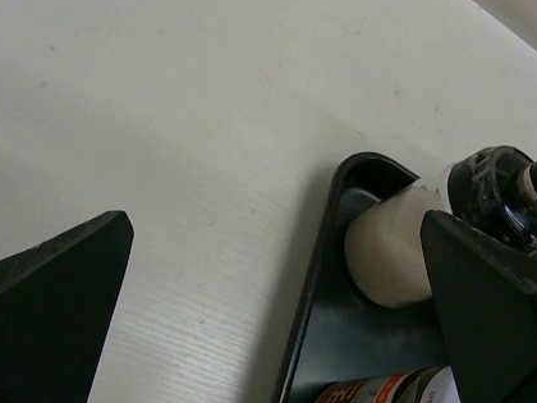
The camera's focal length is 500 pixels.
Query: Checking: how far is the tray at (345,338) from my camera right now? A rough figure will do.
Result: 0.28 m
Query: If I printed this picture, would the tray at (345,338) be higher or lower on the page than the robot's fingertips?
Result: lower
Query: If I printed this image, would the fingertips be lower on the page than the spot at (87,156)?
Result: yes
